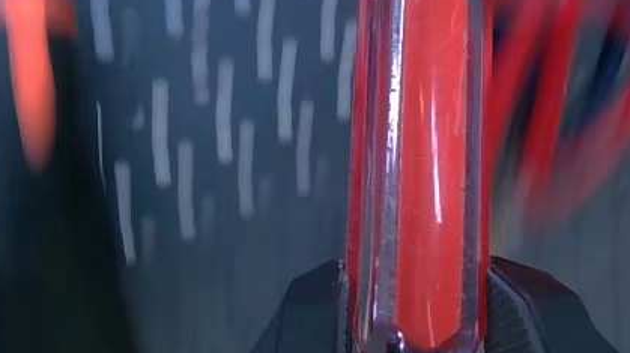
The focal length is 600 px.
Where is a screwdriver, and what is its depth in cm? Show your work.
Pixel: (415, 214)
Endpoints: (346, 263), (486, 264)
Apparent size = √((486 - 346)² + (264 - 263)²) = 140 px
Real size ≈ 2.2 cm
Depth = focal length · real size / apparent size = 600 · 2.2 / 140 = 9.4 cm
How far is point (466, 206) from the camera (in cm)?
9.0
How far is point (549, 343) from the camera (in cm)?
7.2
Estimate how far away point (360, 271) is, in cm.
9.3
